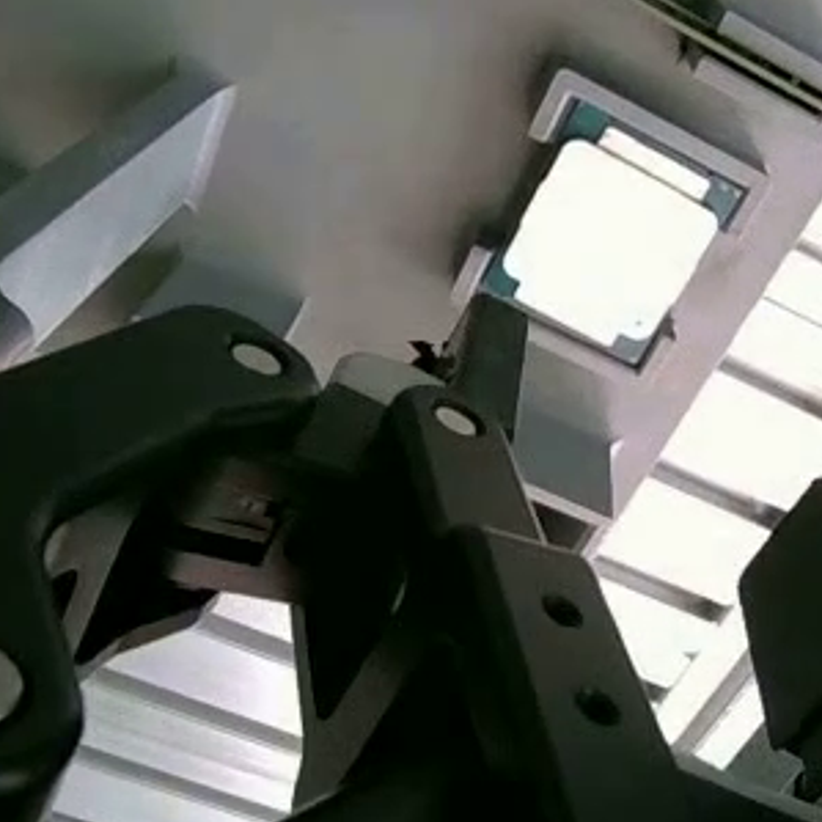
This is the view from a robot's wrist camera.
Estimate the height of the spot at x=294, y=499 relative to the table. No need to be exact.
Roughly 192 millimetres.

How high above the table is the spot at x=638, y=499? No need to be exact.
Roughly 0 millimetres.

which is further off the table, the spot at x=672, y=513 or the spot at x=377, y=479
The spot at x=377, y=479.

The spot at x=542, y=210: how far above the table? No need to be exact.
Roughly 22 millimetres.

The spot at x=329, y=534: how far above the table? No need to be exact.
Roughly 192 millimetres.

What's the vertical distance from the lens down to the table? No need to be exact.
Roughly 281 millimetres.

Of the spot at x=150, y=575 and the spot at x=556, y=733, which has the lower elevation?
The spot at x=150, y=575.

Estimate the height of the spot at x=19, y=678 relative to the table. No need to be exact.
Roughly 232 millimetres.

